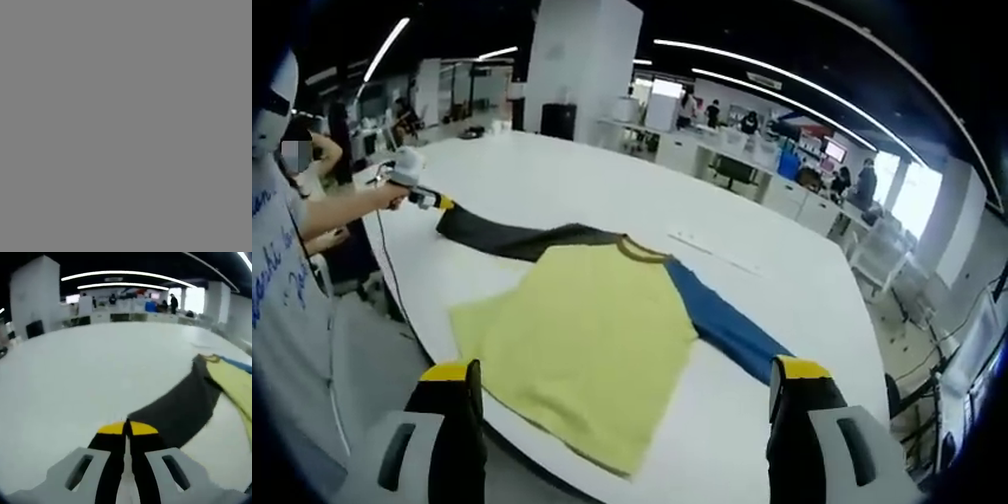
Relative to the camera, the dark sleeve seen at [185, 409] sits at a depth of eighteen centimetres.
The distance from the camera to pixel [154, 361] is thirty-four centimetres.
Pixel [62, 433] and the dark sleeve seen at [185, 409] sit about twenty-three centimetres from each other.
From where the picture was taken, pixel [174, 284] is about four hundred twenty-seven centimetres away.
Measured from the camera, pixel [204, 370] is twenty-nine centimetres away.
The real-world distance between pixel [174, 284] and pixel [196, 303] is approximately one hundred eighty-five centimetres.
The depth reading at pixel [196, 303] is three hundred seventy-nine centimetres.
